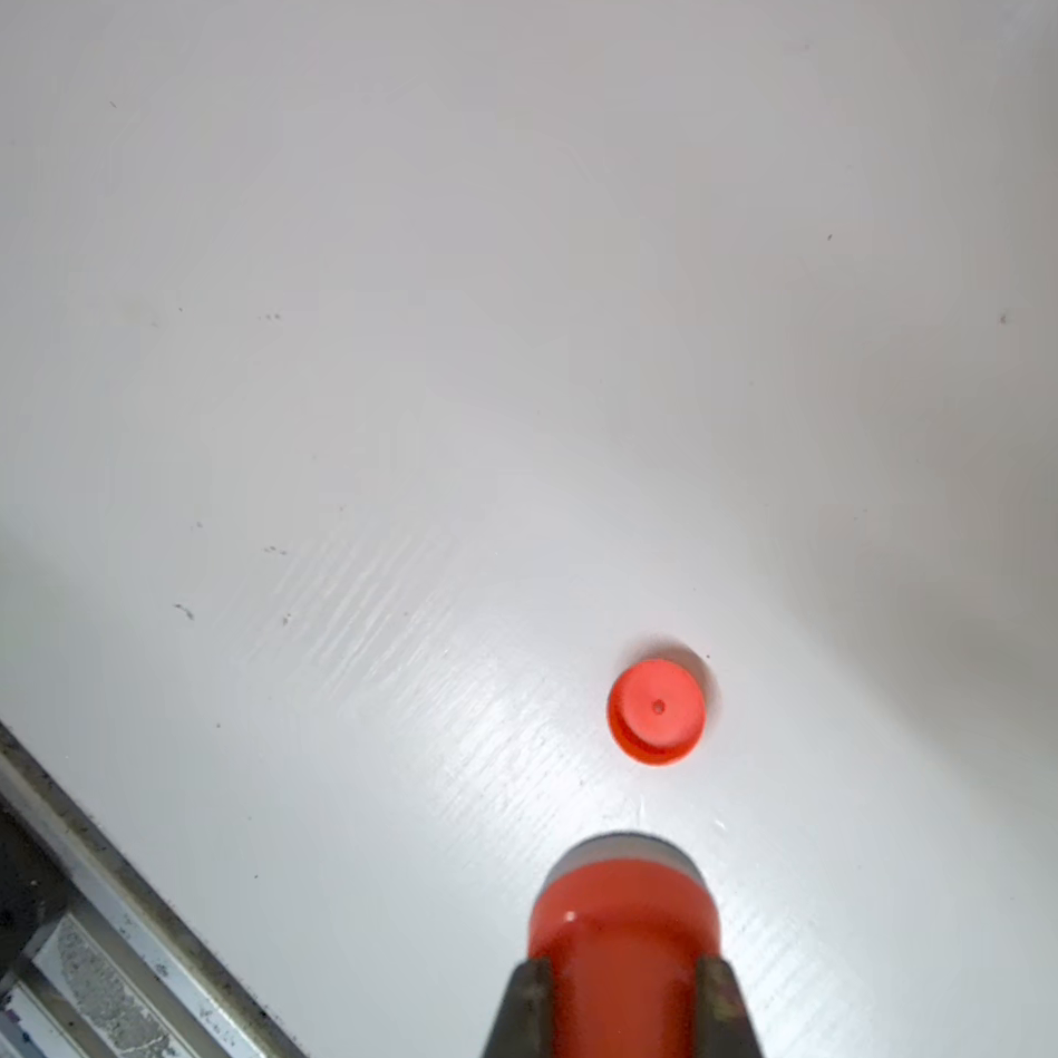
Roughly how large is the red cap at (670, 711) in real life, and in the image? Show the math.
Actual size ≈ 2.7 cm
Edges: (608, 711), (705, 711)
Size in the image = 705 − 608 = 97 px
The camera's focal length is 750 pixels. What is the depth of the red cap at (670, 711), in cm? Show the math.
Distance from the camera = focal length × actual size ÷ size in the image = 750 × 2.7 ÷ 97 = 20.9 cm
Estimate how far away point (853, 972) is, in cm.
20.4
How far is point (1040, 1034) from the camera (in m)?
0.197
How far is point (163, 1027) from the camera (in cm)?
23.9
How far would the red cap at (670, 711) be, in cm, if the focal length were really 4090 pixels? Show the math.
Distance from the camera = focal length × actual size ÷ size in the image = 4090 × 2.7 ÷ 97 = 113.8 cm
